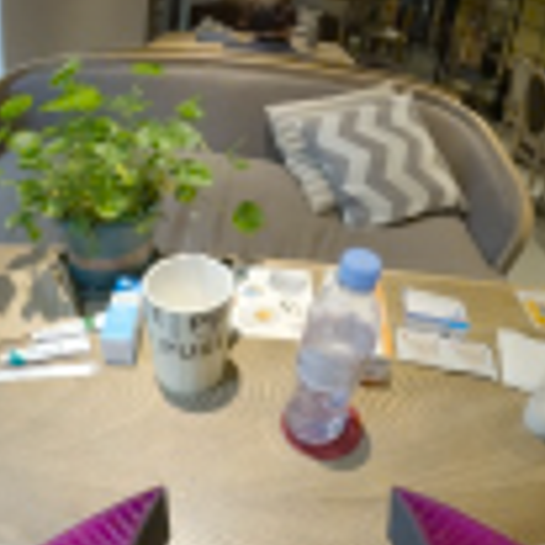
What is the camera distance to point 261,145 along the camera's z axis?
4.968 ft

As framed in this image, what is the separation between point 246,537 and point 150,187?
0.433m

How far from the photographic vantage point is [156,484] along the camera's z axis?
0.399 meters

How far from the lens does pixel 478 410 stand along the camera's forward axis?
1.694 feet

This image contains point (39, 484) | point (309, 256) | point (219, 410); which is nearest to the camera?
point (39, 484)

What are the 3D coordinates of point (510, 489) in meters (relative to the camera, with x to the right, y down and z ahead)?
(0.267, 0.236, 0.424)

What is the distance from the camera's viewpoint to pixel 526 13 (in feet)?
15.962

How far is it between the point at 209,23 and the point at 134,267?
3124 millimetres

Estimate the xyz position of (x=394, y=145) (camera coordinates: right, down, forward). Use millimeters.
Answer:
(353, -379, 1296)

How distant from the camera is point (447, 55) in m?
5.451

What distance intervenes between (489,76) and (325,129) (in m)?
5.576

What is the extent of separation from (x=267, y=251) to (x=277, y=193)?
0.300 metres

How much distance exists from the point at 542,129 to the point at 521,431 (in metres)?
2.722

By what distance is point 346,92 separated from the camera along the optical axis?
1.454m

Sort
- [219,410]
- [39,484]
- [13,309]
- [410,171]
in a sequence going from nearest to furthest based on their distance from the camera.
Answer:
[39,484]
[219,410]
[13,309]
[410,171]

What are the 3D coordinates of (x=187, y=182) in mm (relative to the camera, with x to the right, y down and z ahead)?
(-99, -106, 528)

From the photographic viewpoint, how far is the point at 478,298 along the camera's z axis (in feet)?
2.312

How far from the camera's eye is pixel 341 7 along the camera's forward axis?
4.195 metres

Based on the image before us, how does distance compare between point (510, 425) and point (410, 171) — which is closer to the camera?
point (510, 425)

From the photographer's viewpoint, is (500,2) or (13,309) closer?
(13,309)

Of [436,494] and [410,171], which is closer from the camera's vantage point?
[436,494]

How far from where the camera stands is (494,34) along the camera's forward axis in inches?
203.77

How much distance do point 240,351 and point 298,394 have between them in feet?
0.463
